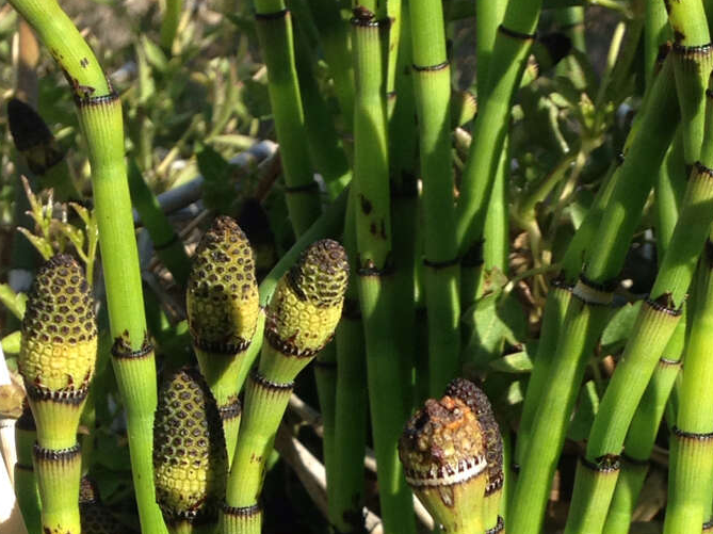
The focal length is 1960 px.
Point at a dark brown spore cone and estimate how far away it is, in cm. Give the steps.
Position in the image: (486, 424)
Opposite edges: (464, 377), (502, 488)
Span in the image = sqrt((502 - 464)^2 + (488 - 377)^2) = 117 px
Actual span: about 1.6 cm
Distance from the camera = focal length * actual span / span in the image = 1960 * 1.6 / 117 = 26.8 cm
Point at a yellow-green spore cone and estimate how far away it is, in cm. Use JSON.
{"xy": [187, 460], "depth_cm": 29.6}
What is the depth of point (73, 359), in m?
0.28
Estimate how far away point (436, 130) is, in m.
0.36
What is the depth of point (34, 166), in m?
0.43
